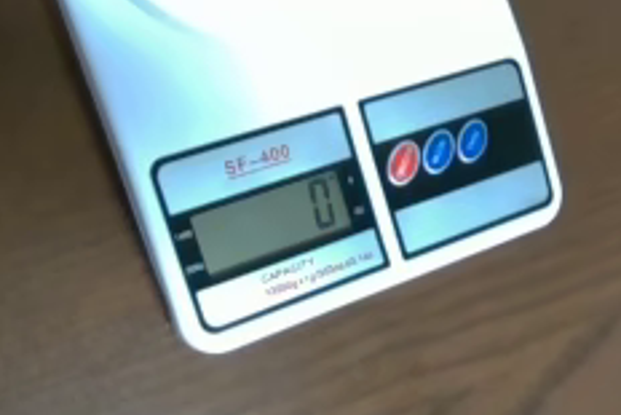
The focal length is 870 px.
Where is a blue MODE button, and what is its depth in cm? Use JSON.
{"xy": [472, 137], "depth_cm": 30.7}
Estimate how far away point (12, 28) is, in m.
0.269
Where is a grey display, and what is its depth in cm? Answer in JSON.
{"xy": [293, 215], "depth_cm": 27.9}
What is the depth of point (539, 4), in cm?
34.9
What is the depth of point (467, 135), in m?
0.306
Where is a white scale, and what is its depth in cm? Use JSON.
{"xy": [317, 100], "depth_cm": 28.2}
